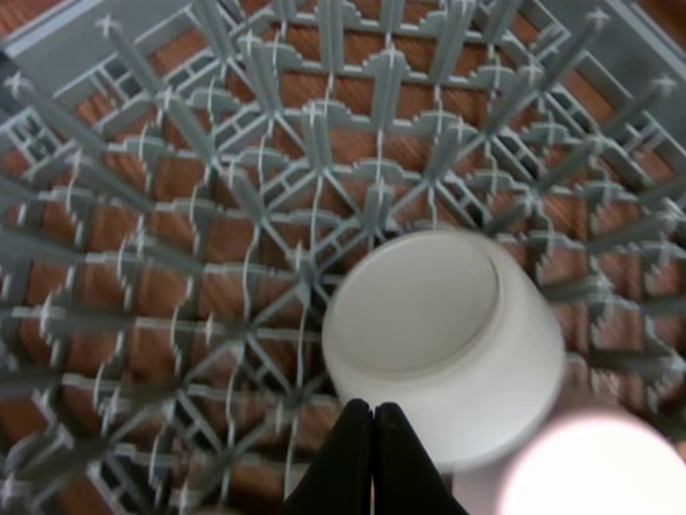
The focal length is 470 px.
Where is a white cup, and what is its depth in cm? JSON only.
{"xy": [445, 342], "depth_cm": 20.0}
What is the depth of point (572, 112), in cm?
32.2
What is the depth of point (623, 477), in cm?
20.3
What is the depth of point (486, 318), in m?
0.201
